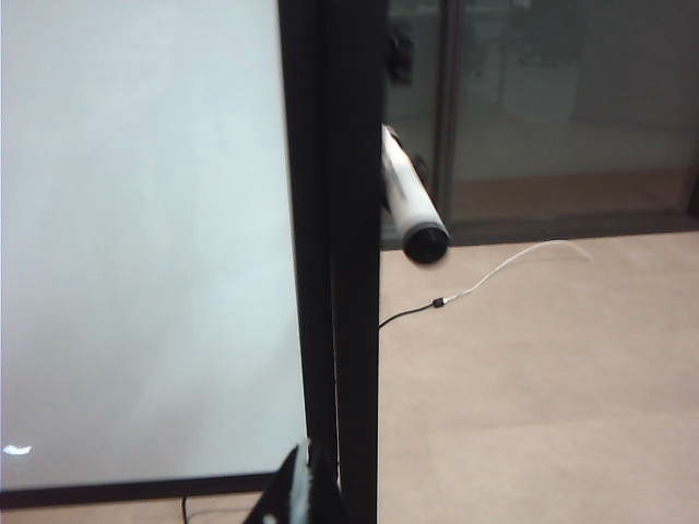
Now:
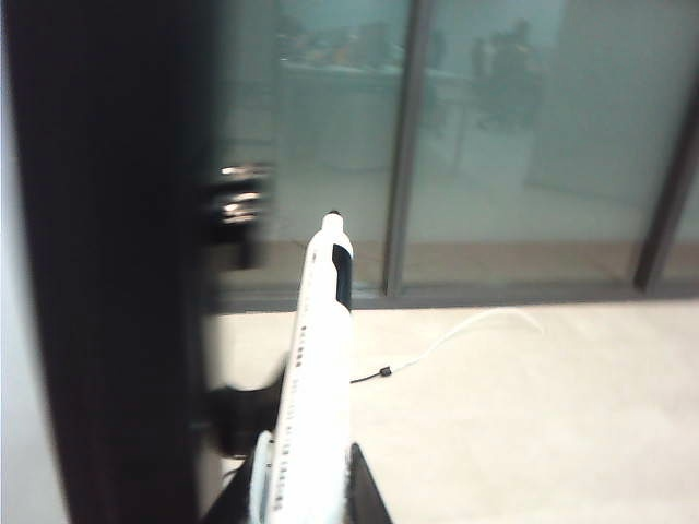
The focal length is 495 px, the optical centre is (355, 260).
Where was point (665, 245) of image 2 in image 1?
out of view
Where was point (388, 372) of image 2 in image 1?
[440, 303]
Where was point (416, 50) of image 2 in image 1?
out of view
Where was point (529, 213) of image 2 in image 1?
[578, 144]
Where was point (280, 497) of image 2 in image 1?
moved
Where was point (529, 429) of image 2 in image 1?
[580, 350]
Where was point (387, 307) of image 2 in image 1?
hidden
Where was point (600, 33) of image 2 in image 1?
out of view
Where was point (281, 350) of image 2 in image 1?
hidden
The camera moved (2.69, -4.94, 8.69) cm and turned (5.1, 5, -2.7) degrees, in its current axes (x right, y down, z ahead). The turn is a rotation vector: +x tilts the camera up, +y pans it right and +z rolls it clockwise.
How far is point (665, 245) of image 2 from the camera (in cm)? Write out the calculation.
Same point in image 1: out of view, so can't triangulate
Estimated depth ~ 186.7 cm
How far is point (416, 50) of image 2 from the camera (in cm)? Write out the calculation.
Same point in image 1: out of view, so can't triangulate
Estimated depth ~ 147.8 cm
